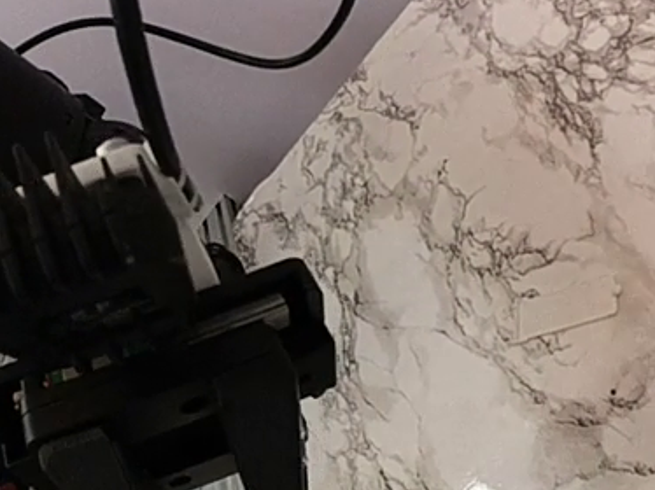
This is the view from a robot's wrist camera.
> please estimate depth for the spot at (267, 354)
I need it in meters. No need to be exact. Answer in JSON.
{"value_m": 0.14}
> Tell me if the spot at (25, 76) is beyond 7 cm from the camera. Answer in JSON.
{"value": true}
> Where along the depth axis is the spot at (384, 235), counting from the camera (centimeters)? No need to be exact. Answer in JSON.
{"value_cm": 47}
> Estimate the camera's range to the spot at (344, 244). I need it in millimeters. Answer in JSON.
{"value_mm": 504}
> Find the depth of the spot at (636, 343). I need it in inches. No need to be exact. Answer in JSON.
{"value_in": 10}
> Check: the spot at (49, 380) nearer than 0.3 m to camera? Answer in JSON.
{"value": true}
